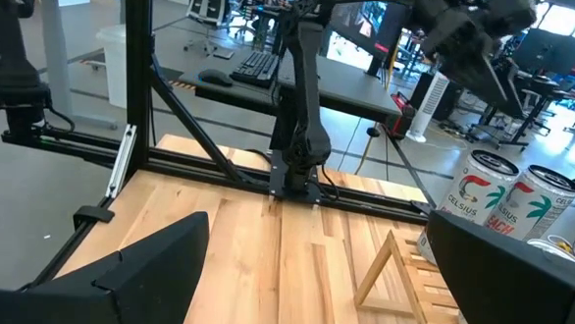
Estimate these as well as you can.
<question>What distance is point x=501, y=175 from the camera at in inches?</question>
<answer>Roughly 13.6 inches from the viewpoint.</answer>
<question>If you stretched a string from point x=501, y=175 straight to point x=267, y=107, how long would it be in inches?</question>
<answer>Just about 33.5 inches.</answer>
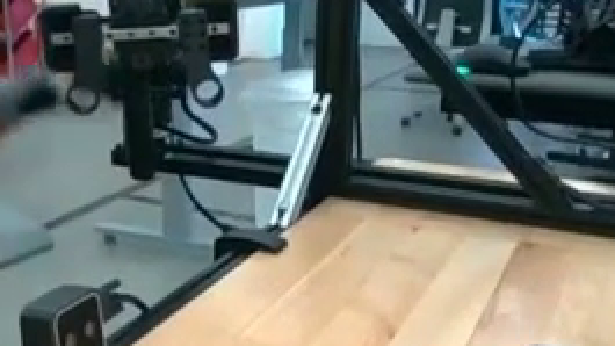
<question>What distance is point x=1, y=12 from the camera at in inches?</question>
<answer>Roughly 191.6 inches from the viewpoint.</answer>
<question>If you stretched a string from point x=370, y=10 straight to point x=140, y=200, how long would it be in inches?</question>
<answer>Just about 106.8 inches.</answer>
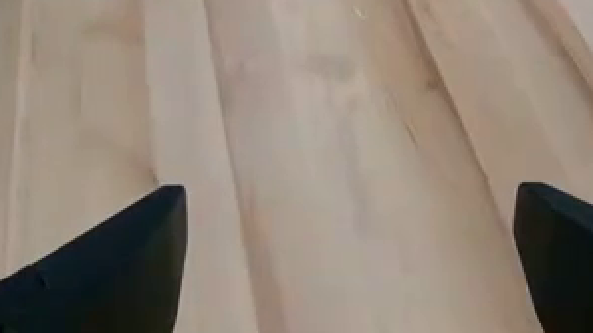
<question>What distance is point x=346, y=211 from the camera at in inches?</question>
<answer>Roughly 14.3 inches from the viewpoint.</answer>
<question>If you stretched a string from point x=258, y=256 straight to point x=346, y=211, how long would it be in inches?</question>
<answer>Just about 2.1 inches.</answer>
